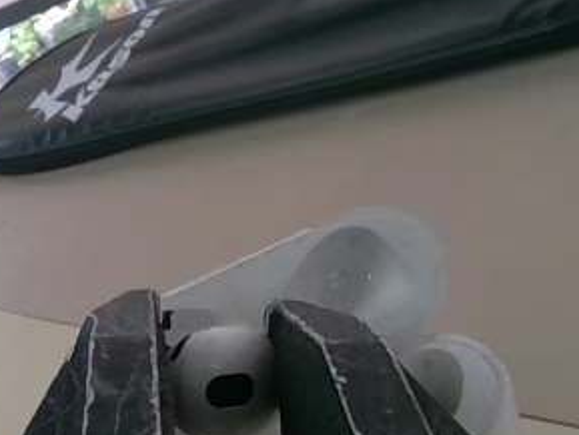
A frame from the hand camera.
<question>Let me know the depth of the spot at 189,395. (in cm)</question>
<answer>9 cm</answer>
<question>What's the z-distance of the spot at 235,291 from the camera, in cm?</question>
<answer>11 cm</answer>
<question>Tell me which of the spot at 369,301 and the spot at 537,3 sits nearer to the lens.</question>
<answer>The spot at 369,301</answer>
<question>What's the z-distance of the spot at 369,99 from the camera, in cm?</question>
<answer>48 cm</answer>
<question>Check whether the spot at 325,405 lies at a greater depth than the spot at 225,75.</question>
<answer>Nope</answer>
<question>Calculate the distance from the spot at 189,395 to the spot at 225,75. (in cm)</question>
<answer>45 cm</answer>
